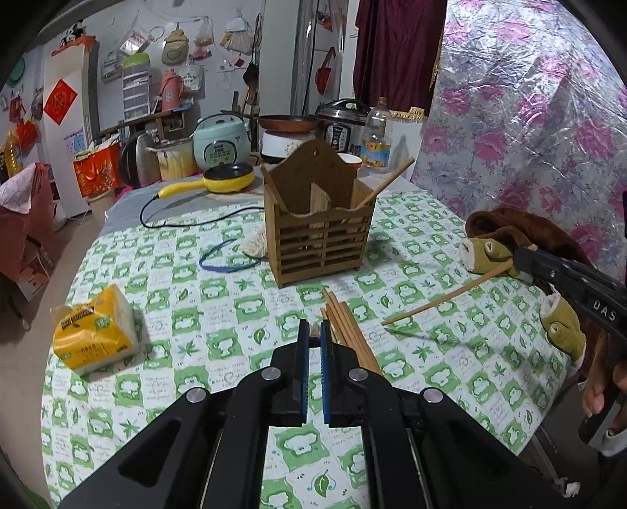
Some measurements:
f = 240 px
The point at (280,82) sits 67.5 inches from the camera.
Along the camera's viewing axis, the point at (129,168) is 26.6 inches out.
The estimated depth of the point at (314,279) from the camera is 14.7 inches.
Comparing the point at (325,457) and the point at (133,276), the more distant object is the point at (133,276).
Going straight from the point at (273,67) to the point at (325,457) covers 96.7 inches.
